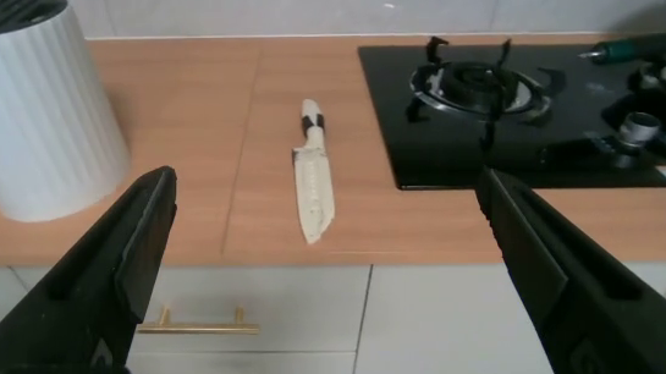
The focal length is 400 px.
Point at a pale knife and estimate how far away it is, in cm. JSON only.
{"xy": [312, 179], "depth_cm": 45.9}
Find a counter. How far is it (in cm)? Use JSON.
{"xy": [192, 153], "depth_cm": 52.3}
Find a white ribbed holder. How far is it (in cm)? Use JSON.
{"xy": [27, 104], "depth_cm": 35.0}
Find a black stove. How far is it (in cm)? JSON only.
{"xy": [522, 128], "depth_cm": 54.8}
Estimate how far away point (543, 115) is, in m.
0.573
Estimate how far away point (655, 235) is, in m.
0.401
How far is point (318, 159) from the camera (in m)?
0.485
